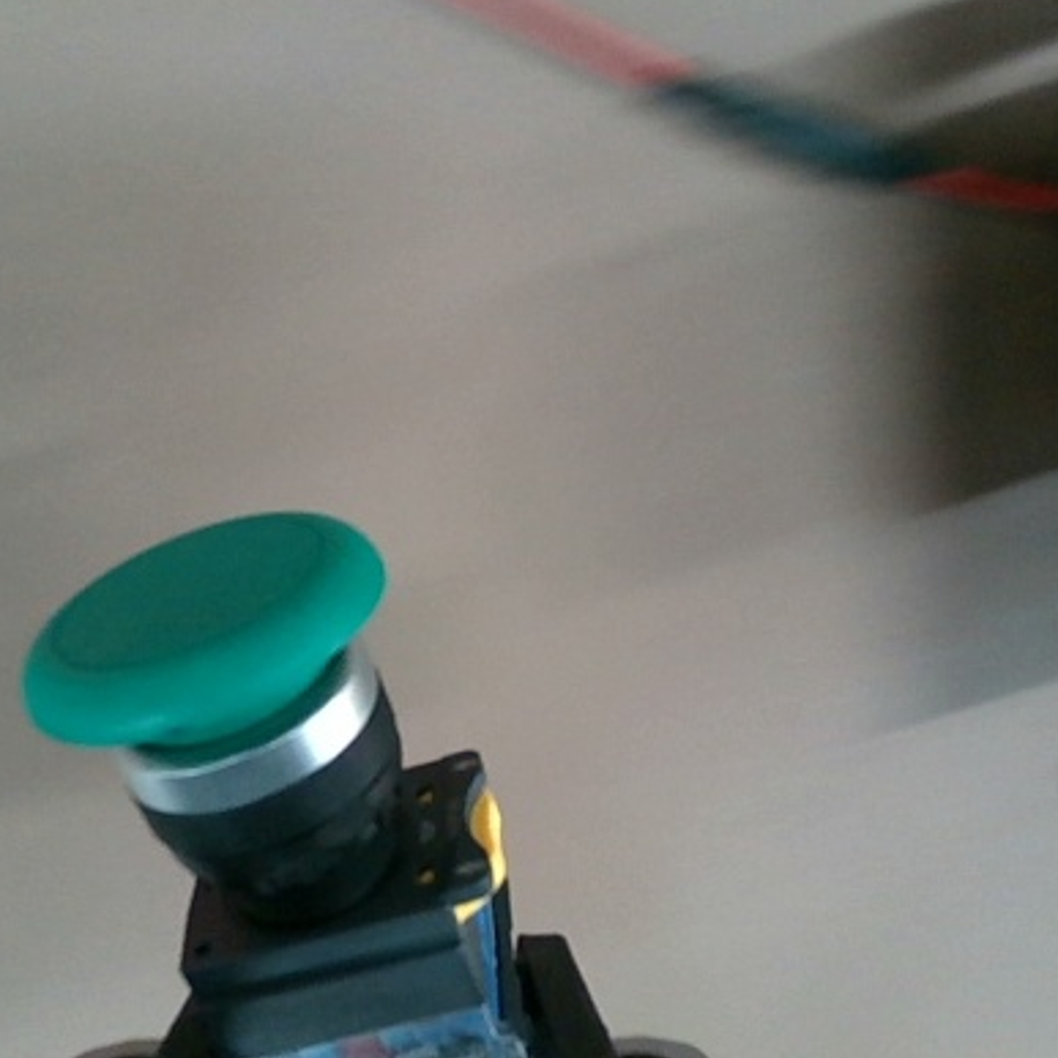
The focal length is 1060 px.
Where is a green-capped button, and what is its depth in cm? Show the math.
Position in the image: (198, 638)
Opposite edges: (34, 720), (376, 549)
Apparent size = sqrt((376 - 34)^2 + (720 - 549)^2) = 382 px
Actual size ≈ 3.7 cm
Distance = focal length * actual size / apparent size = 1060 * 3.7 / 382 = 10.3 cm
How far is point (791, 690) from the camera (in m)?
0.29
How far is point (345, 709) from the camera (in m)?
0.10
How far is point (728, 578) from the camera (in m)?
0.27
